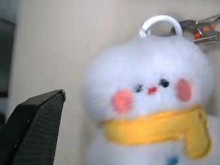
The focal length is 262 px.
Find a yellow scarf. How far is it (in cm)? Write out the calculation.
Pixel: (155, 115)
Edge pixels: (118, 145), (207, 130)
Size in the image = √((207 − 118)² + (145 − 130)²) = 90 px
Actual size ≈ 3.7 cm
Distance = focal length × actual size ÷ size in the image = 262 × 3.7 ÷ 90 = 10.8 cm
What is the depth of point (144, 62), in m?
0.107
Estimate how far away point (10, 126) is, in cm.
7.1
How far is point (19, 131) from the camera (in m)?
0.068
